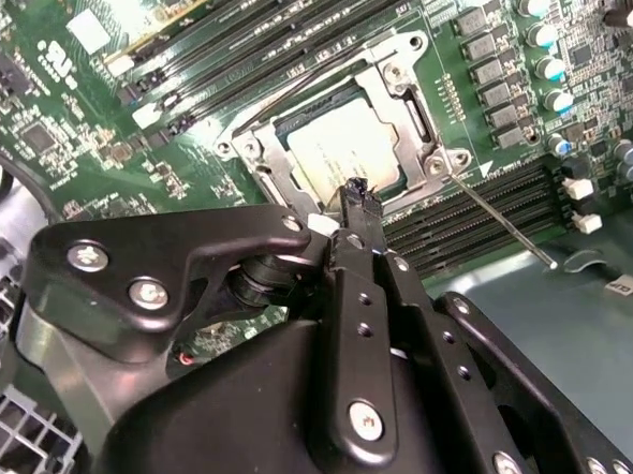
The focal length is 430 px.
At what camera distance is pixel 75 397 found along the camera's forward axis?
66mm

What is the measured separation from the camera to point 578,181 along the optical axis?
183 mm

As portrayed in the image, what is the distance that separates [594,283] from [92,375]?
0.662 feet

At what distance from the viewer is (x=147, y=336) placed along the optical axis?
0.07 m

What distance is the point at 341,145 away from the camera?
0.610ft

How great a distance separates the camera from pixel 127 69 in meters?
0.16

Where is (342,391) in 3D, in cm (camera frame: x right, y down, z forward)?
(0.4, 2.4, 6.6)

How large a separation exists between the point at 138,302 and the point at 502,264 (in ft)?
0.66

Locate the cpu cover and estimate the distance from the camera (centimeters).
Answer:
(409, 104), 17.8 centimeters

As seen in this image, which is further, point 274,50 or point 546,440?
point 274,50

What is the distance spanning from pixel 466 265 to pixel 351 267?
0.14 meters

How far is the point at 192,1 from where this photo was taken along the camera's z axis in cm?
16.5

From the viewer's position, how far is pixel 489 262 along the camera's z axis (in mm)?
224

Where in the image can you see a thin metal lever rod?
[505, 221]

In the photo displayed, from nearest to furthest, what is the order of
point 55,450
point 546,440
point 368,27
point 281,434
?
1. point 281,434
2. point 546,440
3. point 368,27
4. point 55,450

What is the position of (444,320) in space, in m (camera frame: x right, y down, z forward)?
(0.031, 0.020, 0.102)

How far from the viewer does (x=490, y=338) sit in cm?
10.8

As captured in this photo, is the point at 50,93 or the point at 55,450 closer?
the point at 50,93

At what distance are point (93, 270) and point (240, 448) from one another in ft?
0.12
